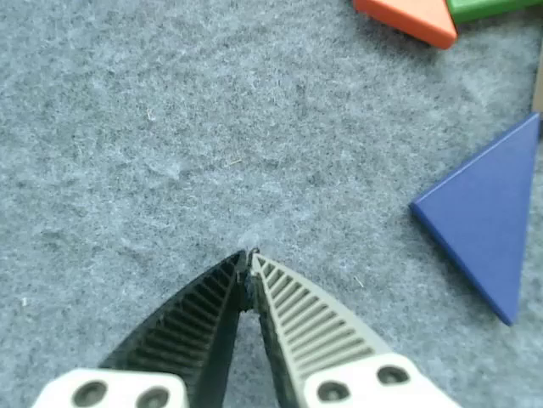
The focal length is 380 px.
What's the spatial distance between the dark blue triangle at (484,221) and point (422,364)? 2 in.
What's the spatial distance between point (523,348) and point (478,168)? 2 in.
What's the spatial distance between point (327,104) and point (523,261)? 3 in.
